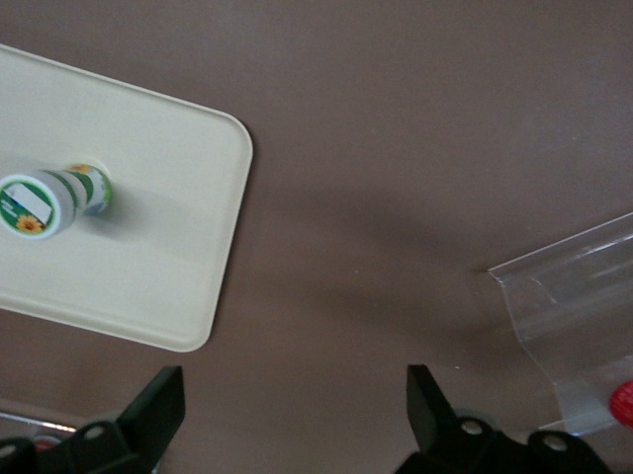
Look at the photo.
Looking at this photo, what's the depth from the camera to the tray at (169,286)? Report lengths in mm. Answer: 416 millimeters
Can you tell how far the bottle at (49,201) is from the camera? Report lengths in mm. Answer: 303 millimeters
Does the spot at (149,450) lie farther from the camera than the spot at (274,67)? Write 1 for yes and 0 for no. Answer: 0
